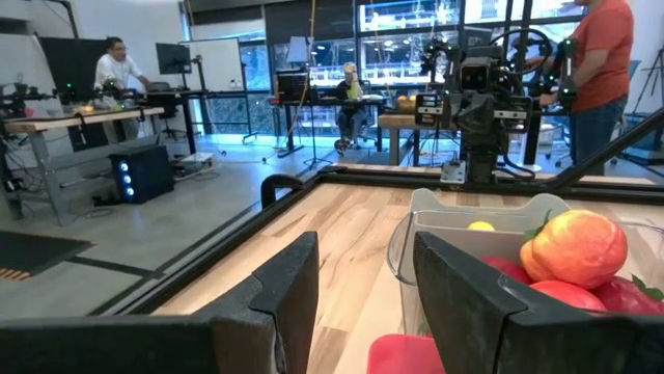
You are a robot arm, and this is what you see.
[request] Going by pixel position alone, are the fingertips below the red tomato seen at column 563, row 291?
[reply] no
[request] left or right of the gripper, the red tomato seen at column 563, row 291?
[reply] right
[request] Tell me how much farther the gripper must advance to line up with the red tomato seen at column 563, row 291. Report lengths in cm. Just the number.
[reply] 12.4
